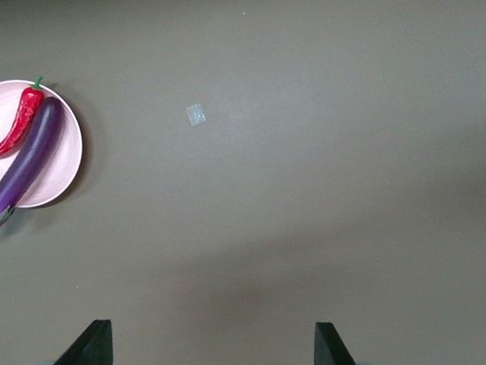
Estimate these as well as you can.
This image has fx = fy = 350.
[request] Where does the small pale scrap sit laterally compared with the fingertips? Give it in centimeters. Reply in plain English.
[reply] The TCP must translate sideways to align with the small pale scrap, by 5.6 cm to the left.
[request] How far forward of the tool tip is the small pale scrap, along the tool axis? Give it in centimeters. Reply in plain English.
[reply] The along-axis distance from the fingertips to the small pale scrap works out to 39.9 cm.
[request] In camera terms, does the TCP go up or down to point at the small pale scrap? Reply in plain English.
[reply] From the wrist cam's viewpoint, getting the tool on the small pale scrap means going up.
